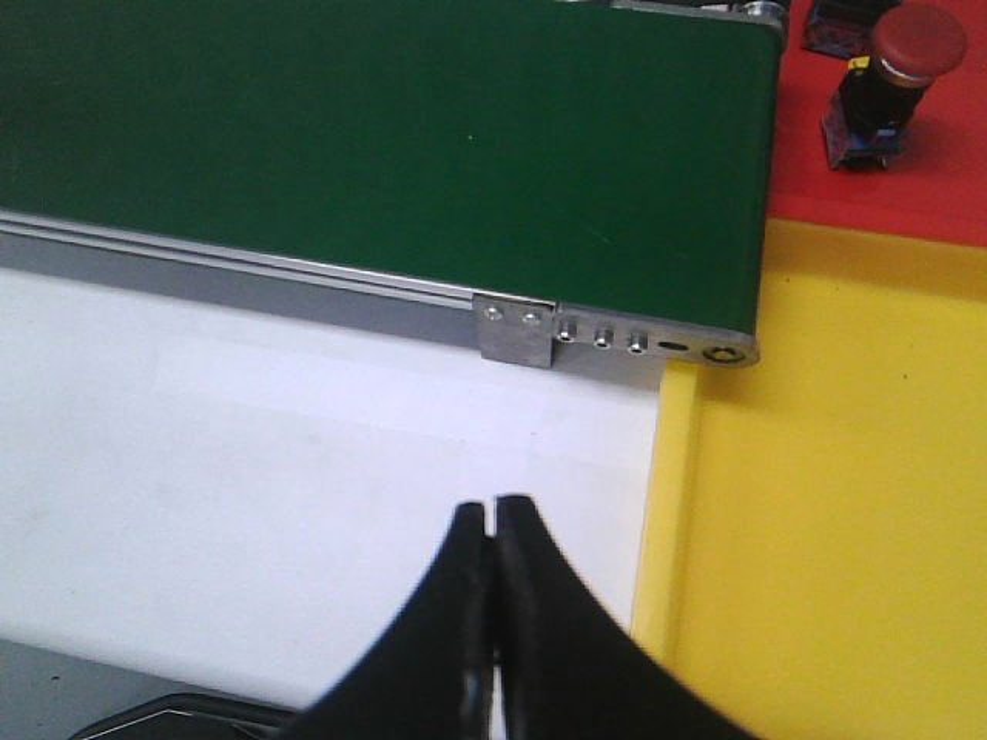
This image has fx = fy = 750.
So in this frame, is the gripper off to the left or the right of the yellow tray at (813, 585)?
Left.

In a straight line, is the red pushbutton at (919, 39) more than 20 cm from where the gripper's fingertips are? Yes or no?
Yes.

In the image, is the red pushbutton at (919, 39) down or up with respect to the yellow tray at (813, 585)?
Up.

